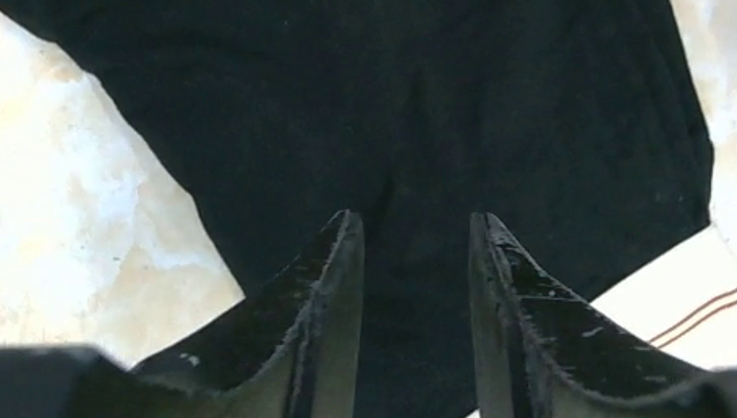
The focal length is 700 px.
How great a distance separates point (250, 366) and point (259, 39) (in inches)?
5.68

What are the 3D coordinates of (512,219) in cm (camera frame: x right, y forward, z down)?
(4.7, 22.8, 0.3)

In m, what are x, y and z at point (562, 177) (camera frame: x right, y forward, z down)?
(0.065, 0.231, -0.011)

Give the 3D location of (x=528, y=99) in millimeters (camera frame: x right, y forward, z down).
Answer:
(53, 226, -36)

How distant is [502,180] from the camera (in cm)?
22.6

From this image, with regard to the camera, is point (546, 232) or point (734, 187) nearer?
point (546, 232)

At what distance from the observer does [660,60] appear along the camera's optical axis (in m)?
0.24

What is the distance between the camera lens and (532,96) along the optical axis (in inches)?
8.92

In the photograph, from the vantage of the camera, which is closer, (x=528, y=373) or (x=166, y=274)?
(x=528, y=373)

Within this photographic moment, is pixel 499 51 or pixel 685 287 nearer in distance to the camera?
pixel 499 51

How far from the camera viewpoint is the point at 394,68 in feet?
0.71

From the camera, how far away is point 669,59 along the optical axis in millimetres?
243

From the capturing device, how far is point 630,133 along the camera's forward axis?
0.770ft

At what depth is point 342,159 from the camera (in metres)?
0.21

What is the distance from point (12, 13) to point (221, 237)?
81 mm

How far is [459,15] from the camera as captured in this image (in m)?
0.22

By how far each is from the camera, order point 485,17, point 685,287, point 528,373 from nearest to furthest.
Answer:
point 528,373 < point 485,17 < point 685,287

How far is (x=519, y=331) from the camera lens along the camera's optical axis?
0.09 metres

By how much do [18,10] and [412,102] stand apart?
112 millimetres

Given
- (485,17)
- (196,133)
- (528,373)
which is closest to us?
(528,373)

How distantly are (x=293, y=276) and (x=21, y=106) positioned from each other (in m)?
0.13

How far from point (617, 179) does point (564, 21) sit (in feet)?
0.19

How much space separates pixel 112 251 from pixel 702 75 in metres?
0.22
